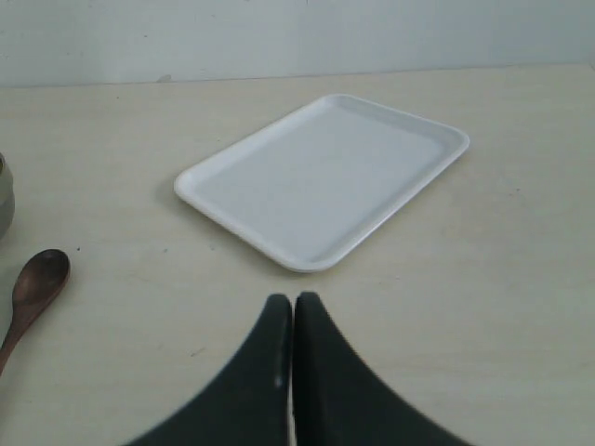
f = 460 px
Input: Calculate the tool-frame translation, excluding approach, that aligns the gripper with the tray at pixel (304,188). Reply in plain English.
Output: The sideways and vertical offset from the gripper's axis to the tray at pixel (304,188) is 1.2 cm to the right and 6.6 cm down.
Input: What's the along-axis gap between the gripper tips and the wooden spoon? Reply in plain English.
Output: I'd say 20.5 cm.
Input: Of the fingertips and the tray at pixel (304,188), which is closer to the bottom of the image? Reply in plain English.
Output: The fingertips are closer to the bottom edge than the tray at pixel (304,188).
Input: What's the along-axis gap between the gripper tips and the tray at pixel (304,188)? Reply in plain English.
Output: I'd say 31.0 cm.
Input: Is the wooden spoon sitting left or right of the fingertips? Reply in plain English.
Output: Left, I think.
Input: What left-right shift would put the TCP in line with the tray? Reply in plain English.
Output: 1.2 cm to the right to line up with the tray.
